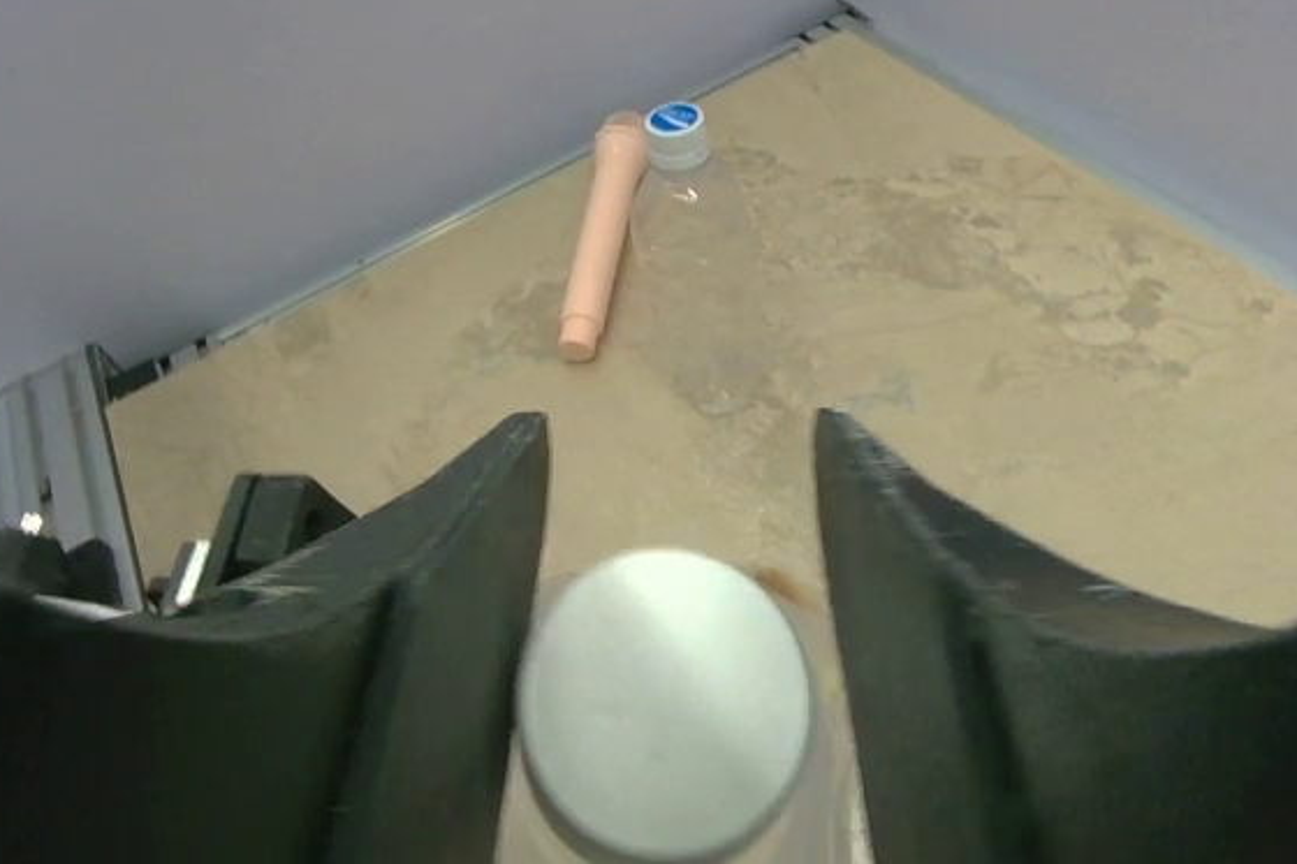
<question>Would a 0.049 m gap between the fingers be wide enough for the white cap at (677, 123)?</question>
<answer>Yes.</answer>
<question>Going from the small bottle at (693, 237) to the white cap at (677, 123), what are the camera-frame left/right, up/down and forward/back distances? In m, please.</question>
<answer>0.01 left, then 0.05 up, then 0.04 back</answer>
